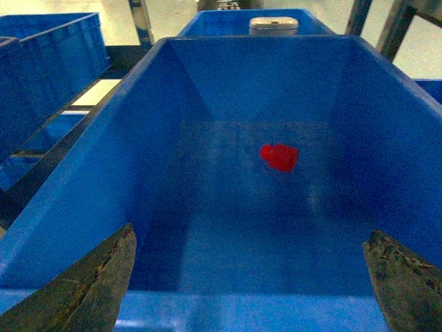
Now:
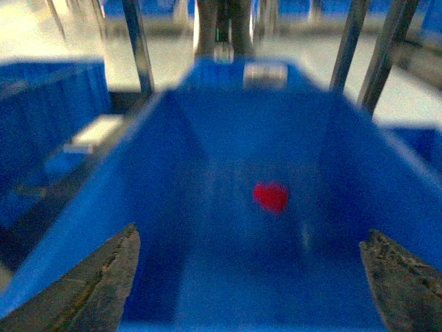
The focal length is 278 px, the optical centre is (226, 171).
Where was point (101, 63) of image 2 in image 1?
[95, 15]
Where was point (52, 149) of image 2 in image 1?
[52, 113]
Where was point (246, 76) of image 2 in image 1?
[252, 25]
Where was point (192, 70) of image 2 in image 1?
[193, 21]
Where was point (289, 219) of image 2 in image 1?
[298, 181]
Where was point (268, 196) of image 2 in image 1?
[275, 156]
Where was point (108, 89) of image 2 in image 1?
[105, 46]
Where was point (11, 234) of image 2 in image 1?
[8, 199]
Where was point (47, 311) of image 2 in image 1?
on the gripper
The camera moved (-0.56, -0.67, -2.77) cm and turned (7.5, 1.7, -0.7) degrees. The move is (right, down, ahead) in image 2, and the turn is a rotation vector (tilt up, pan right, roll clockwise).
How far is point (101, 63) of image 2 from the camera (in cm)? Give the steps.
In image 1: (95, 15)
Lens distortion: small
Corrected for the turn = (95, 15) rotated by (-7.5, -1.7, 0.7) degrees = (95, 57)
Parallax in x = 95 − 101 = -6 px, too small to triangulate
Estimated depth ≈ 91.5 cm
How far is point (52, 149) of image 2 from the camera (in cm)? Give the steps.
In image 1: (52, 113)
Lens distortion: small
Corrected for the turn = (52, 113) rotated by (-7.5, -1.7, 0.7) degrees = (44, 147)
Parallax in x = 44 − 52 = -8 px, too small to triangulate
Estimated depth ≈ 68.2 cm
